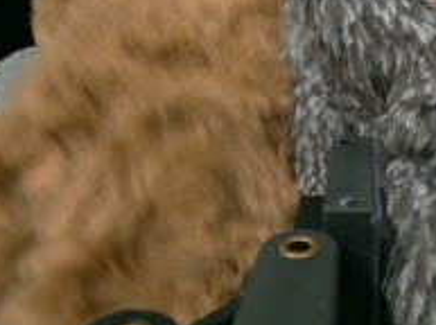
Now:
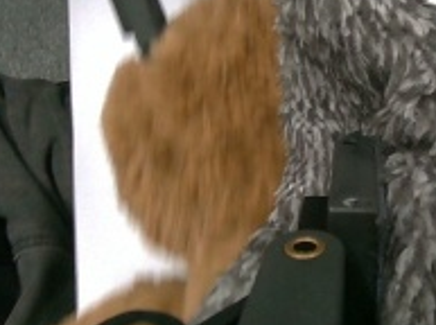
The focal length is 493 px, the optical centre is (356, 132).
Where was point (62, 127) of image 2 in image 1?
hidden
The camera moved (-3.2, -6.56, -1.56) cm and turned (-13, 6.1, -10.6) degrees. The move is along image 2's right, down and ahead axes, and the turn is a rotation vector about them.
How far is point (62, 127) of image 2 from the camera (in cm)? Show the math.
Same point in image 1: hidden, so can't triangulate
Depth by eye: about 38.4 cm
